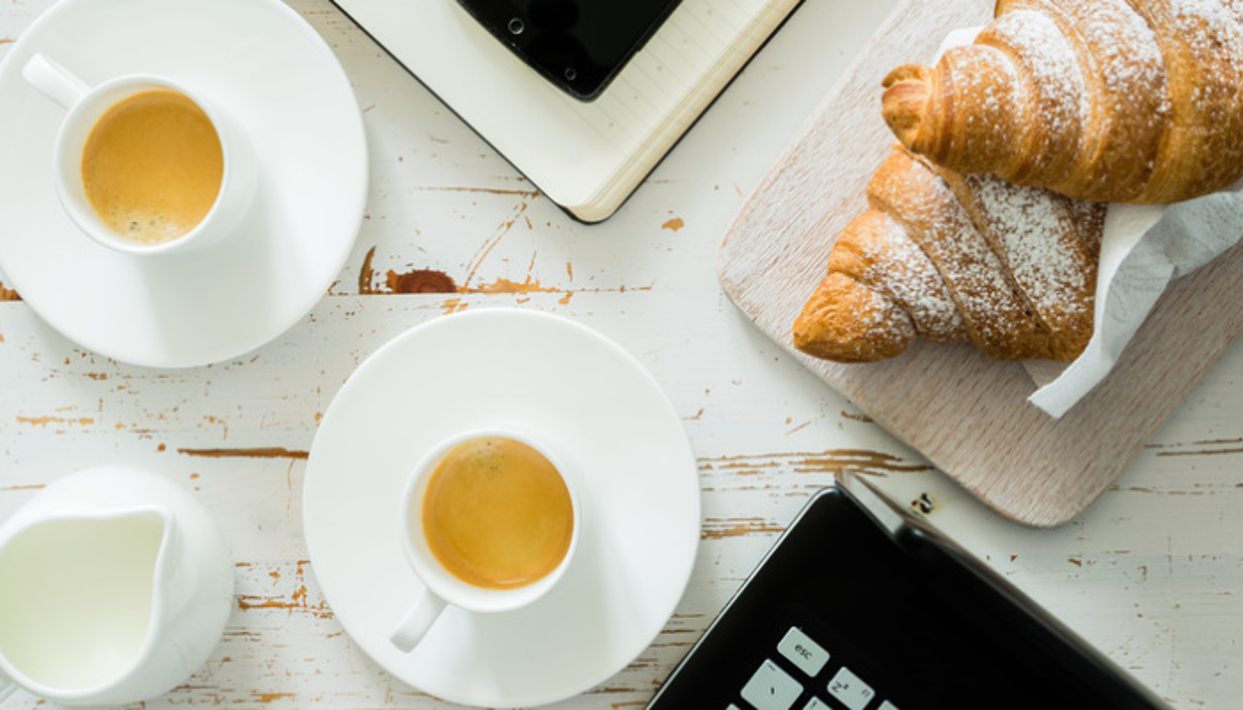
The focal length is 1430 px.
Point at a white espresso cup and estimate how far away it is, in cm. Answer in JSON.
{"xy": [87, 121], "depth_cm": 44.8}
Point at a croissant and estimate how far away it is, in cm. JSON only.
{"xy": [956, 270], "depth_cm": 41.9}
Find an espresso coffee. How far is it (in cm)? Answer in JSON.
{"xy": [153, 167], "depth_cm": 46.9}
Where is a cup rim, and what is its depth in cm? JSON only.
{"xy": [444, 575], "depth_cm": 44.8}
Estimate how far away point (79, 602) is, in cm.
46.4
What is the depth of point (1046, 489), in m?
0.46
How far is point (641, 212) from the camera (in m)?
0.48
